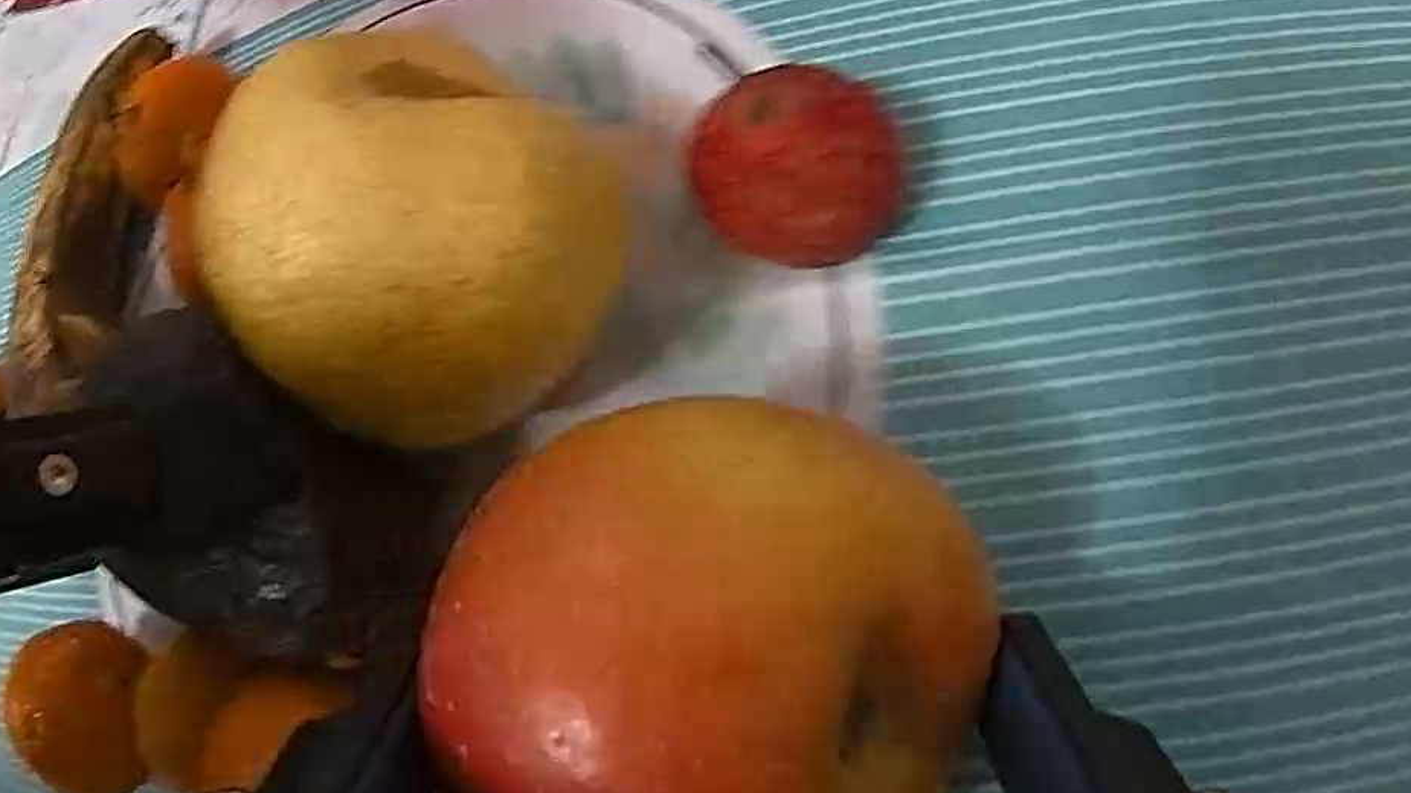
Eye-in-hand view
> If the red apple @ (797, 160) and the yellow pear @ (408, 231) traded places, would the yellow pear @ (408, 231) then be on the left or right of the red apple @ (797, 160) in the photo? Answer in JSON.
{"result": "right"}
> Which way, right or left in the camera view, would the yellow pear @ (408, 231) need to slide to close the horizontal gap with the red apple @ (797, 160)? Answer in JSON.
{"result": "right"}
